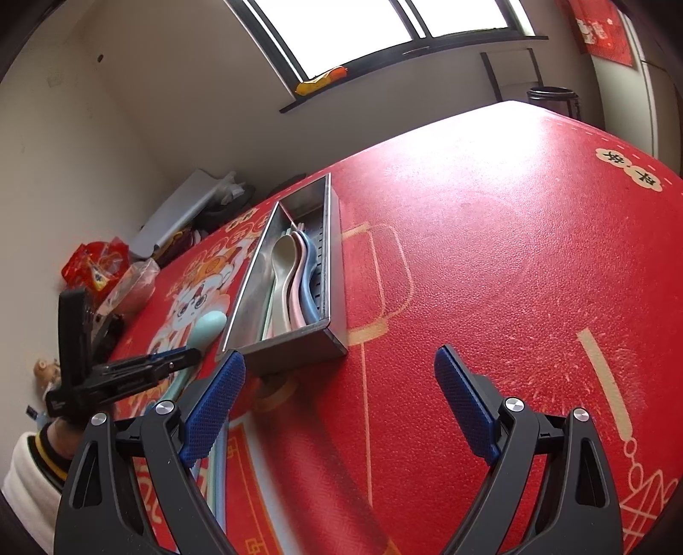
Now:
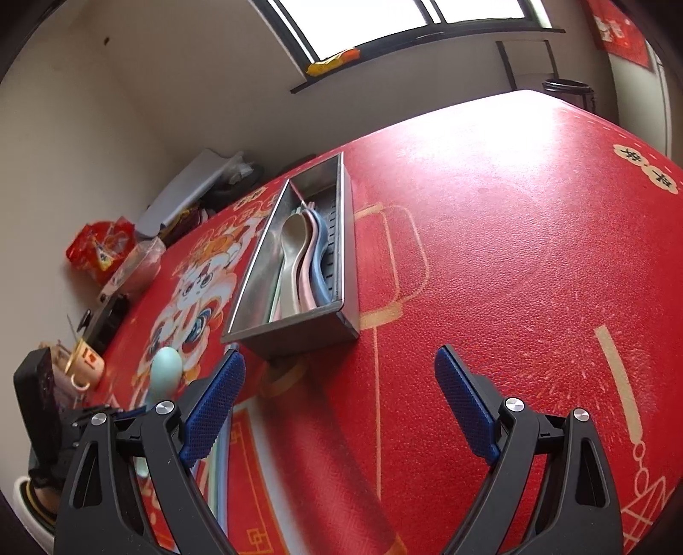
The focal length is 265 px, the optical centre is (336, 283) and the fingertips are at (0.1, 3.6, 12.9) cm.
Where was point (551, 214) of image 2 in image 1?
[533, 224]
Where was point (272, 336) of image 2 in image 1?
[264, 353]
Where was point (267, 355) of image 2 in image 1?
[260, 372]
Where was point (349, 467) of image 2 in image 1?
[341, 477]
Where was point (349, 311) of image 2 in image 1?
[337, 329]
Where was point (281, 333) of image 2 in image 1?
[273, 351]
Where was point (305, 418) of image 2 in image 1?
[297, 431]
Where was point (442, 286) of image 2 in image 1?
[426, 301]
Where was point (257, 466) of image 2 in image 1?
[253, 479]
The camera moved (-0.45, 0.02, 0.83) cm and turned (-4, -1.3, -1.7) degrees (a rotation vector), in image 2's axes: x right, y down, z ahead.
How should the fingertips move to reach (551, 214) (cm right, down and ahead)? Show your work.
Match in image 1: (533, 224)
Lens distortion: too large to triangulate
Depth by eye ≈ 15.2 cm
Right of the camera ≈ 17.0 cm
Down from the camera ≈ -5.5 cm
From the fingertips = (right, down, depth) − fingertips = (17.0, -5.5, 15.2) − (0.1, 3.6, 12.9) = (16.9, -9.1, 2.3) cm
Is that point where the fingertips would close? no
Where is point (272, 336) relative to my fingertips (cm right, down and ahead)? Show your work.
Match in image 1: (264, 353)
Lens distortion: small
With the camera's turn undone = (264, 353) rotated by (4, 1.3, 1.7) degrees = (270, 331)
Shift in y = 331 − 336 = -5 px, too small to triangulate
Depth by eye ≈ 16.8 cm
Right of the camera = (x − centre x) × depth ÷ focal length = (272 − 336) × 16.8 ÷ 265 = -4.1 cm
Down from the camera = (y − centre y) × depth ÷ focal length = (336 − 283) × 16.8 ÷ 265 = 3.4 cm
From the fingertips = (right, down, depth) − fingertips = (-4.1, 3.4, 16.8) − (0.1, 3.6, 12.9) = (-4.2, -0.2, 3.9) cm
Is that point where the fingertips would close? no
